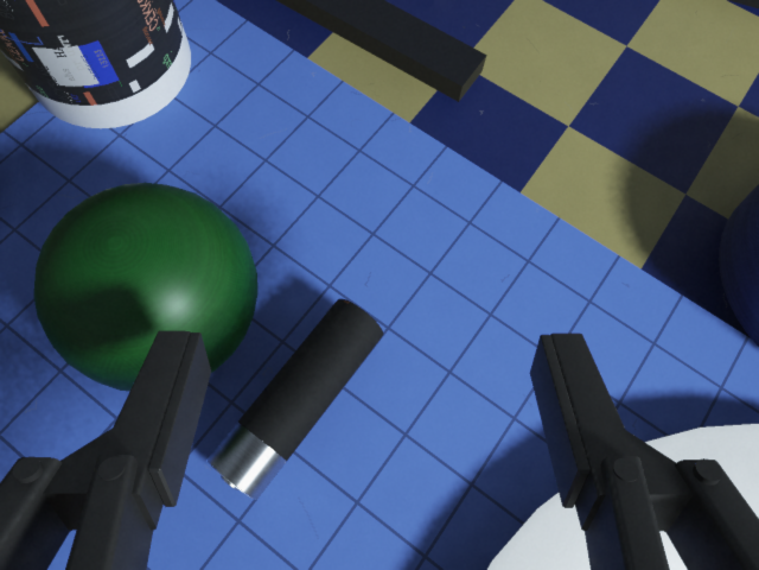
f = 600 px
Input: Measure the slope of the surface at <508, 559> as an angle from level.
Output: roughly 6 degrees
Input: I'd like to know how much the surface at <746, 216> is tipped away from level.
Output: roughly 86 degrees
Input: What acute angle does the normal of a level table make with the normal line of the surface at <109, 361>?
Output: roughly 63 degrees
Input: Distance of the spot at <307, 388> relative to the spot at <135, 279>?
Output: roughly 2.6 in
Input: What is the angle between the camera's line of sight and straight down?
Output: roughly 22 degrees
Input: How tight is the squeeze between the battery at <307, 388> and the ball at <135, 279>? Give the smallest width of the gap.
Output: roughly 0.6 in
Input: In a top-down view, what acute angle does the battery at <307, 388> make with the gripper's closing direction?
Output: roughly 54 degrees
